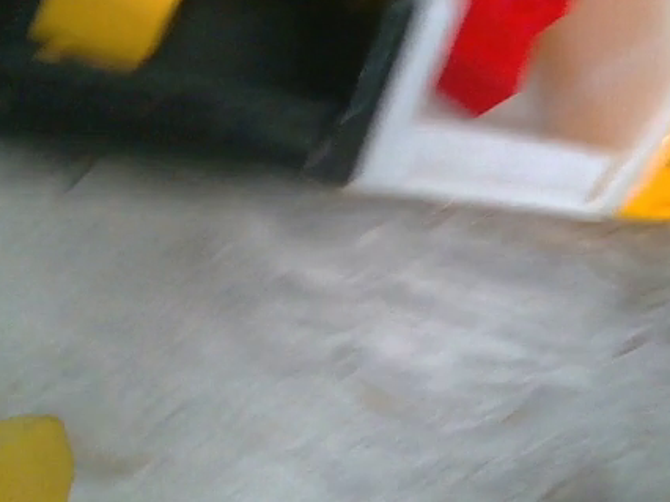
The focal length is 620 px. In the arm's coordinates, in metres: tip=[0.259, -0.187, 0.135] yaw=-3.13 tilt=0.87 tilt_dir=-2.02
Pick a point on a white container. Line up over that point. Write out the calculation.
White container: at (486, 166)
Where the gripper would land: (199, 431)
Error right in the picture ≈ 0.086 m
Error up in the picture ≈ 0.091 m
Picture right, in the arm's axes = (cos(yaw), sin(yaw)) = (cos(-3.13), sin(-3.13)) = (-1.000, -0.012)
Picture up, in the arm's axes = (-sin(yaw), cos(yaw)) = (0.012, -1.000)
Move = error right × picture right + error up × picture up = 0.086 × (-1.000, -0.012) + 0.091 × (0.012, -1.000) = (-0.085, -0.092) m
New position = tip + move = (0.259, -0.187) + (-0.085, -0.092) = (0.174, -0.279) m
Length of the move = √((-0.085)² + (-0.092)²) = 0.125 m
Lined up to begin with (within 0.02 m)? 0.125 ≥ 0.02, so no
